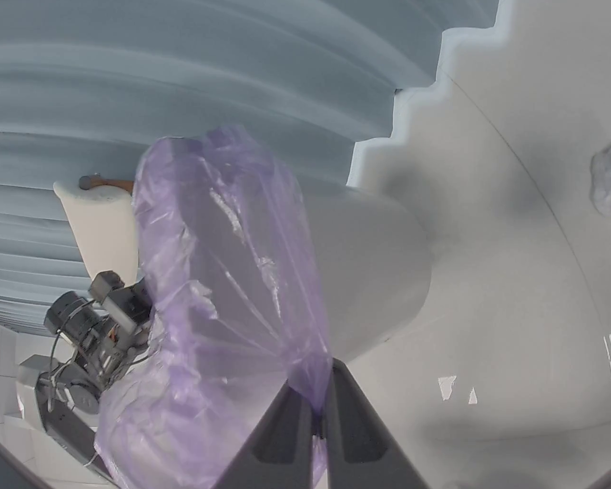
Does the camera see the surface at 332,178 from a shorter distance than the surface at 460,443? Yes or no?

No

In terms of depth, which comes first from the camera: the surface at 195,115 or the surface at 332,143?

The surface at 195,115

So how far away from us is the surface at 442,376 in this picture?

Roughly 43.9 cm

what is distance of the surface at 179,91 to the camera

Roughly 45.8 cm

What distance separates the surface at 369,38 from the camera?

Roughly 37.9 cm

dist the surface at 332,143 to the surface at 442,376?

Roughly 64.4 cm

